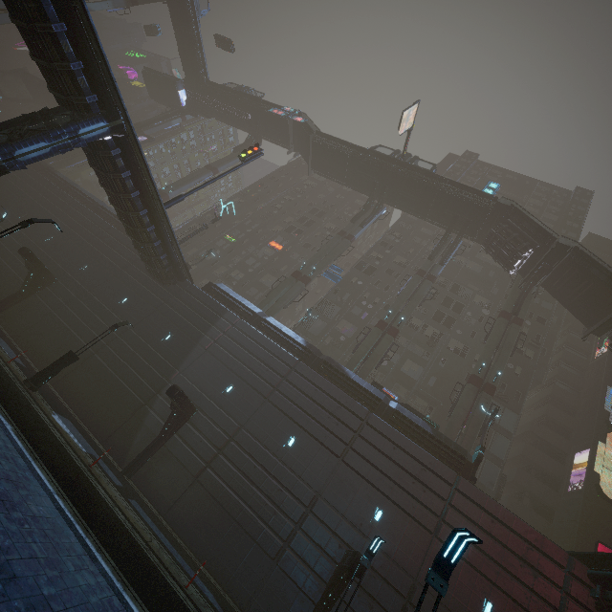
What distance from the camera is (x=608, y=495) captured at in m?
26.5

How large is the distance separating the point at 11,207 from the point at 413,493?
45.3 m

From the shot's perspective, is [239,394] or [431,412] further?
[431,412]

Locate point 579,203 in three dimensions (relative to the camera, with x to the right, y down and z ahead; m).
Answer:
(47.54, -17.90, 53.28)

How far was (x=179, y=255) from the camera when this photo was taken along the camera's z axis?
81.5ft

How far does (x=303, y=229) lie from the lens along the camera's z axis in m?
46.8

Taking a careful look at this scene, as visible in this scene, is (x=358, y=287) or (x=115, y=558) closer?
(x=115, y=558)

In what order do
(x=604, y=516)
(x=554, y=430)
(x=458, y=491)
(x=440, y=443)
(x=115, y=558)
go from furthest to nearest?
1. (x=554, y=430)
2. (x=604, y=516)
3. (x=440, y=443)
4. (x=458, y=491)
5. (x=115, y=558)

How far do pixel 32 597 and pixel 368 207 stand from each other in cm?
4163

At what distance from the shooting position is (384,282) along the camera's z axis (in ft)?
139

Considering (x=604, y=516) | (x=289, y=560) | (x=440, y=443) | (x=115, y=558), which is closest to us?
(x=115, y=558)

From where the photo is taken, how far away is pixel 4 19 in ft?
115

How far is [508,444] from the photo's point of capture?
28.6 meters

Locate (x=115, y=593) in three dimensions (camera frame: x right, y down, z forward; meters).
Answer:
(-4.75, 7.16, 7.62)

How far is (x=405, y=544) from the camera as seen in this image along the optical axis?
53.0ft

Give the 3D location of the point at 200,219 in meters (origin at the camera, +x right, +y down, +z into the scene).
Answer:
(-16.22, -13.28, 46.97)

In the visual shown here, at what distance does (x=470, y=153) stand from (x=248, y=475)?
72020 mm

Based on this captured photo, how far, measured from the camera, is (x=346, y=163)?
40.0 meters

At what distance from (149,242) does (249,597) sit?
2197cm

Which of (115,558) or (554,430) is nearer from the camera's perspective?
(115,558)

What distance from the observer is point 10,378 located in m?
14.9

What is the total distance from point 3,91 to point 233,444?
288 ft

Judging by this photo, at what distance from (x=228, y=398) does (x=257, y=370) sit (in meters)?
2.68
